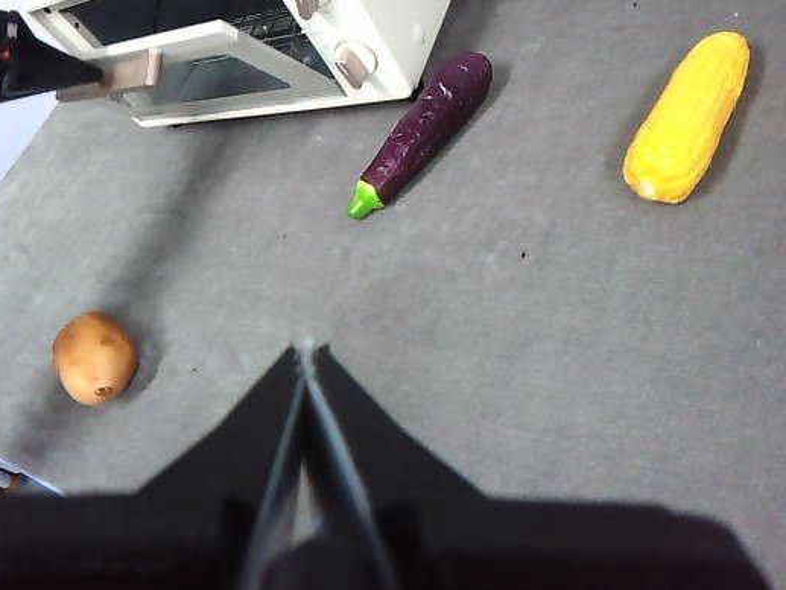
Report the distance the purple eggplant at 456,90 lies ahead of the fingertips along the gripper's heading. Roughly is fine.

Roughly 0.43 m

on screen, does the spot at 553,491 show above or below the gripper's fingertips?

Below

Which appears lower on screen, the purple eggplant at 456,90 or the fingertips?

The fingertips

